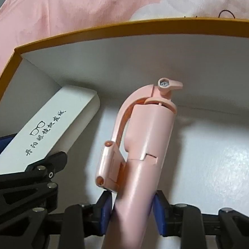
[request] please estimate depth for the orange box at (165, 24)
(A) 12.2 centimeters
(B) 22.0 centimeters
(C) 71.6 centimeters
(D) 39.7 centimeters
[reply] A
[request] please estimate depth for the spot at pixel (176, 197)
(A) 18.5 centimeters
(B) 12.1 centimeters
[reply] A
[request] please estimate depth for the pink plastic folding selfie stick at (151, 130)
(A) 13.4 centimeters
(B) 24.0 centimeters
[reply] A
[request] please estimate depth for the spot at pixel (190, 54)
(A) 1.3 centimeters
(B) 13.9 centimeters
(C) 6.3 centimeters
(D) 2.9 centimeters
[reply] B
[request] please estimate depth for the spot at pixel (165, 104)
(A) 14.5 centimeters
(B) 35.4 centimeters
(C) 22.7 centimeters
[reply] A
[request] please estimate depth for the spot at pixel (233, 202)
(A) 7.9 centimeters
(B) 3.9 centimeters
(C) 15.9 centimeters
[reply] C
